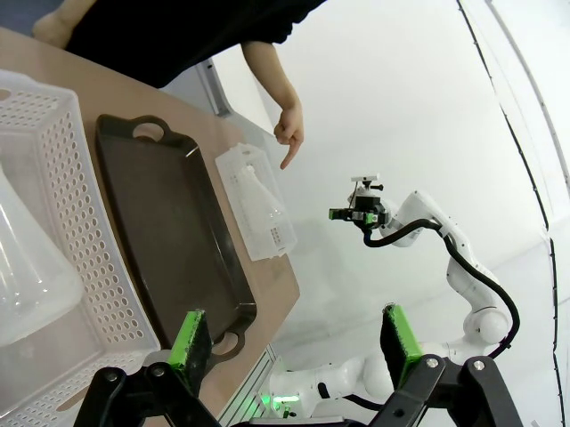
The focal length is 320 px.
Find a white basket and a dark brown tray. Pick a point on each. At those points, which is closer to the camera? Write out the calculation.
White basket: at (270, 242), depth ≈ 74.6 cm
Dark brown tray: at (183, 261), depth ≈ 49.7 cm
Depths: 49.7 < 74.6
Closer: dark brown tray
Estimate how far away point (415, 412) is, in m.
0.07
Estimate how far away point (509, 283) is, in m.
1.46
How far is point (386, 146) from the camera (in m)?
1.51
